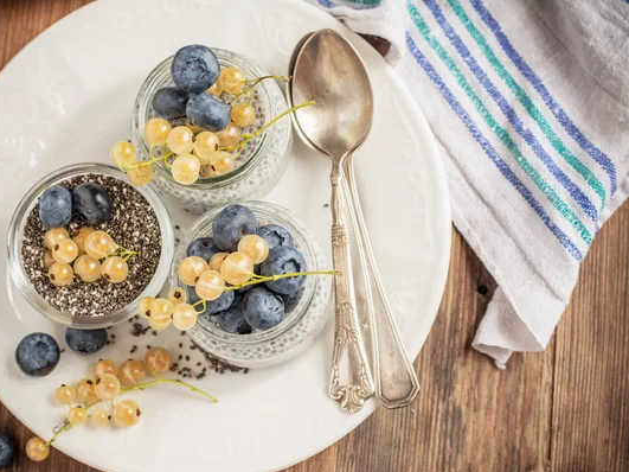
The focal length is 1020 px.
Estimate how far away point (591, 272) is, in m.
0.48
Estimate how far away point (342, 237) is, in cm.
42.9
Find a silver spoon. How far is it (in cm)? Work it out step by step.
Pixel: (316, 129)
Endpoints: (316, 33), (398, 403)
Span in the image = √((398 − 316)² + (403 − 33)²) = 379 px
Physical span ≈ 16.2 cm
Depth = focal length × physical span / span in the image = 1020 × 16.2 / 379 = 43.6 cm
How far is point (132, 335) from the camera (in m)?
0.45
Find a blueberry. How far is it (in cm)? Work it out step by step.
Pixel: (194, 69)
Endpoints: (177, 85), (211, 50)
Span in the image = √((211 − 177)² + (85 − 50)²) = 49 px
Physical span ≈ 1.9 cm
Depth = focal length × physical span / span in the image = 1020 × 1.9 / 49 = 39.6 cm
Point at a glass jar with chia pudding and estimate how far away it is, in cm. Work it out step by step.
Pixel: (124, 231)
Endpoints: (15, 284), (168, 215)
Span in the image = √((168 − 15)² + (284 − 215)²) = 168 px
Physical span ≈ 6.9 cm
Depth = focal length × physical span / span in the image = 1020 × 6.9 / 168 = 41.9 cm
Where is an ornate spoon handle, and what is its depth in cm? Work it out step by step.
Pixel: (382, 316)
Endpoints: (348, 157), (400, 406)
Span in the image = √((400 − 348)² + (406 − 157)²) = 254 px
Physical span ≈ 10.6 cm
Depth = focal length × physical span / span in the image = 1020 × 10.6 / 254 = 42.6 cm
